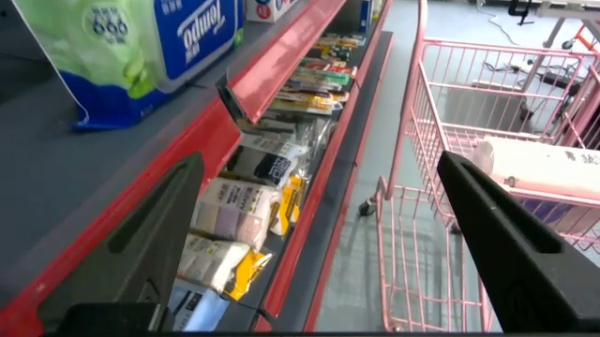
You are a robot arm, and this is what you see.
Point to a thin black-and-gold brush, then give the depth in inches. I'd need a view that shows the thin black-and-gold brush, and this one doesn't.
Report the depth value at the point at (x=146, y=157). Close to 7.2 inches.
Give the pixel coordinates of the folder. I can't tell, because I don't see any folder.
Point to a red-edged shelf. (x=272, y=80)
